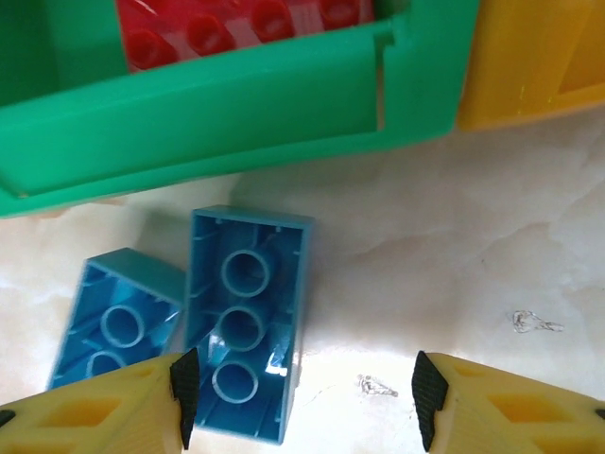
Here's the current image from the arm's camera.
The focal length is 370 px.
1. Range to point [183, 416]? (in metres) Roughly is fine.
About 0.09 m
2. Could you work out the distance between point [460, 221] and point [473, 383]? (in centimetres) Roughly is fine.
About 5 cm
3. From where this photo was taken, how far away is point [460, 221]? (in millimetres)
About 112 mm
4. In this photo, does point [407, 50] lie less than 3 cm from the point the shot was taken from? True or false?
False
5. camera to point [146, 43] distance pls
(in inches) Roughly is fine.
About 4 in
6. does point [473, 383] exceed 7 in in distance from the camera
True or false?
False
